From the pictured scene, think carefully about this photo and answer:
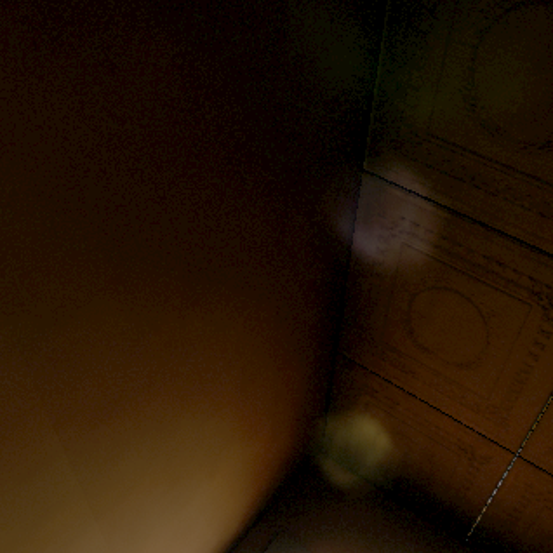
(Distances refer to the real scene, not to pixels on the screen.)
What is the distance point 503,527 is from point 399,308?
1334 mm

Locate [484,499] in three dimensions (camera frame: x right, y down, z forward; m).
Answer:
(1.05, 1.13, 2.58)

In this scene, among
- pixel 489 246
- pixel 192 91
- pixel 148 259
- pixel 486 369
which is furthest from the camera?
pixel 486 369

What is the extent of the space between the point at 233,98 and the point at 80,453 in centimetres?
100

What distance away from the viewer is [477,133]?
5.79 feet

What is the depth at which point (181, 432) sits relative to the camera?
6.27 feet

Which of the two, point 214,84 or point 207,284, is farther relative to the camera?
point 207,284

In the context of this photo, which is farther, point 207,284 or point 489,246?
point 489,246

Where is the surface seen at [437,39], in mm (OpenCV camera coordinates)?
(494, -706, 1725)

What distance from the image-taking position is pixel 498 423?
2.27 metres

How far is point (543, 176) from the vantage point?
1677 millimetres

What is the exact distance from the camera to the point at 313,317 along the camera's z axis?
2375mm

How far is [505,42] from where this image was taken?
1.59m

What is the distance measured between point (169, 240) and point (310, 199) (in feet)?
2.04

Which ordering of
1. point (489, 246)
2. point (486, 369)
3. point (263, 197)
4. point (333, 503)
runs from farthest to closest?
point (333, 503) → point (486, 369) → point (489, 246) → point (263, 197)

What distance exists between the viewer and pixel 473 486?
2578 mm

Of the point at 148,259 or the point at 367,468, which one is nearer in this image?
the point at 148,259

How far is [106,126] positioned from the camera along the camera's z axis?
1198mm

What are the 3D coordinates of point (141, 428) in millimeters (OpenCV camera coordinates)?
(-397, 466, 1719)

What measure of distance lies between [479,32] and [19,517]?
181cm

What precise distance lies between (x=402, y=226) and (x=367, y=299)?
44cm

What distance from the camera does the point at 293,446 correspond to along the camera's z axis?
9.45 ft

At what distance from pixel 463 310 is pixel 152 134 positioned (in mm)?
1362
